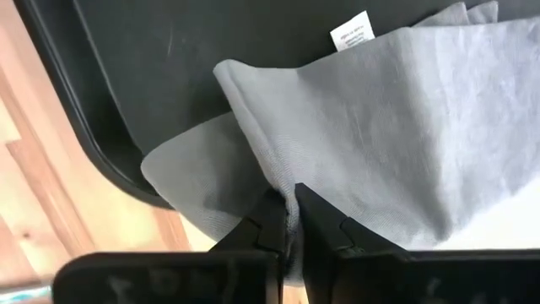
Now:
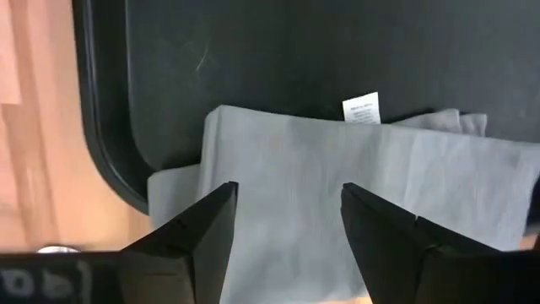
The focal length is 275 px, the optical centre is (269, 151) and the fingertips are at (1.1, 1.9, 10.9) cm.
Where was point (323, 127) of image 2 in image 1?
[330, 64]
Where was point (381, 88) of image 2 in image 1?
[369, 6]
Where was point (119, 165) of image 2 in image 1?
[125, 168]
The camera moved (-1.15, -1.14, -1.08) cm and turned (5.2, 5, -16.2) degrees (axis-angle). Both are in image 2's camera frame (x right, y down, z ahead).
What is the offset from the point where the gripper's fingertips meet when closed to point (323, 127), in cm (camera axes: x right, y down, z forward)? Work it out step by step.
Same point in image 1: (330, 64)
Lens distortion: small
With the camera's turn undone = (330, 64) rotated by (-5.2, -5, 16.2) degrees = (322, 108)
Shift in y = 108 - 127 = -19 px
Pixels from centre = 108 - 151 = -43 px
Depth = (focal length * move down - pixels from centre * move ahead) / shift = (275 * (-1.14) - (-43) * (-1.08)) / (-19) = (-313.5 - 46.44) / (-19) = -359.94 / (-19) = 18.9 cm
Right of the camera = (x - centre x) * depth / focal length = (323 - 269) * 18.9 / 275 = 3.7 cm
Down from the camera = (y - centre y) * depth / focal length = (127 - 151) * 18.9 / 275 = -1.6 cm
From the fingertips = (right, down, depth) - fingertips = (3.7, -1.6, 18.9) - (1.1, 1.9, 10.9) = (2.6, -3.5, 8.0) cm
Would the fingertips close on that exact spot? no
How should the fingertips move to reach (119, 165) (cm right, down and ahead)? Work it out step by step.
Same point in image 1: (125, 168)
Lens distortion: small
With the camera's turn undone = (125, 168) rotated by (-5.2, -5, 16.2) degrees = (90, 148)
Shift in x = 90 - 119 = -29 px
Pixels from centre = 90 - 269 = -179 px
Depth = (focal length * move right - pixels from centre * move ahead) / shift = (275 * (-1.15) - (-179) * (-1.08)) / (-29) = (-316.25 - 193.32) / (-29) = -509.57 / (-29) = 17.6 cm
Right of the camera = (x - centre x) * depth / focal length = (119 - 269) * 17.6 / 275 = -9.6 cm
Down from the camera = (y - centre y) * depth / focal length = (165 - 151) * 17.6 / 275 = 0.9 cm
From the fingertips = (right, down, depth) - fingertips = (-9.6, 0.9, 17.6) - (1.1, 1.9, 10.9) = (-10.7, -1.0, 6.7) cm
Would the fingertips close on that exact spot? no
